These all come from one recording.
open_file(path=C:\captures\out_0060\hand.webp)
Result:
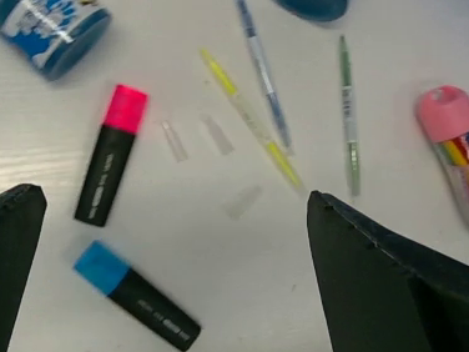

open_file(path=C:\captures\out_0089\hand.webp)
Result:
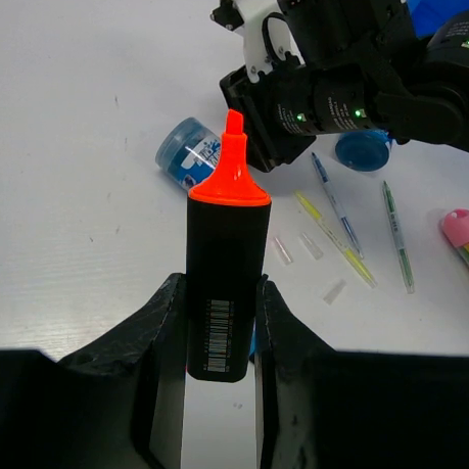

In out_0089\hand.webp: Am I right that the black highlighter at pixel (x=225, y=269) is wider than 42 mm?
no
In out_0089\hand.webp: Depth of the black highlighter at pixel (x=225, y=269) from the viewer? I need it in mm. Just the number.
134
